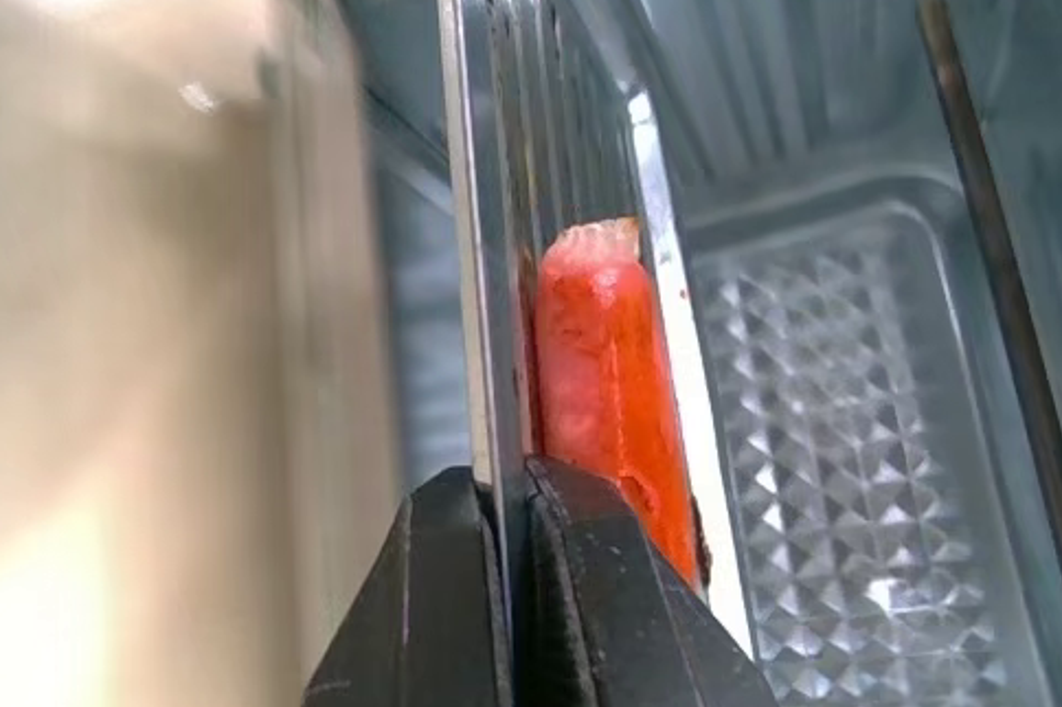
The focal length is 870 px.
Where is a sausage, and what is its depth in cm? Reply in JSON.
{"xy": [602, 354], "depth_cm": 10.6}
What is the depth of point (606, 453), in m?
0.102
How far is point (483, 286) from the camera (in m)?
0.095
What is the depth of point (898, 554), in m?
0.263
